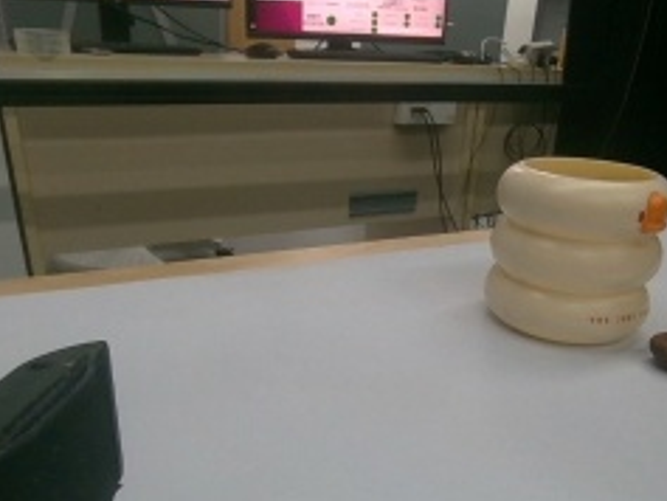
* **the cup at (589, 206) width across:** 10cm.
